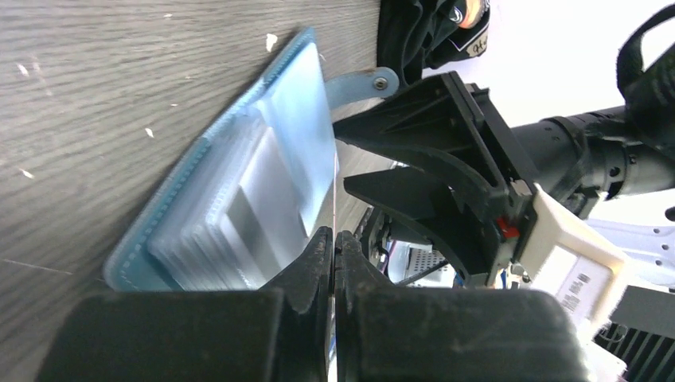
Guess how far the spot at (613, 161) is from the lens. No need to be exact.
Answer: Estimated at 189 mm.
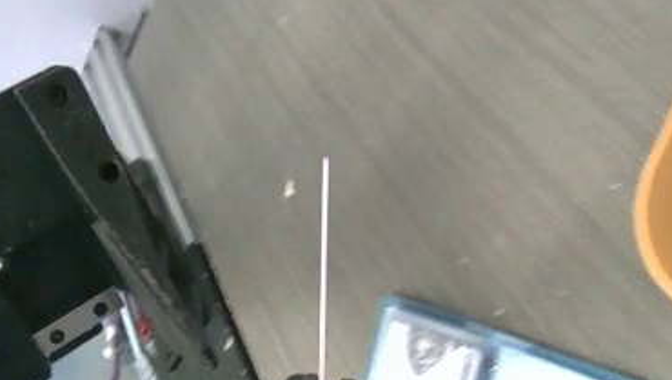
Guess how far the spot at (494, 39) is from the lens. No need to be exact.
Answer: Estimated at 395 mm.
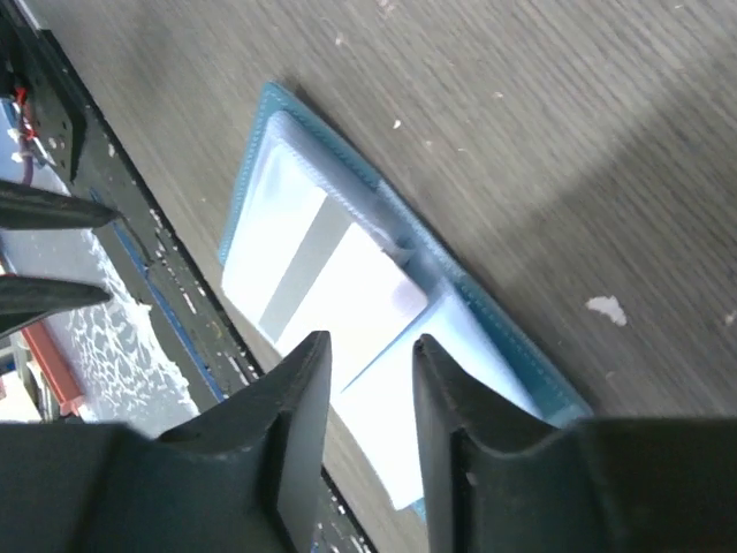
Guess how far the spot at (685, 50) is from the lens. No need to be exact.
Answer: Estimated at 100 mm.
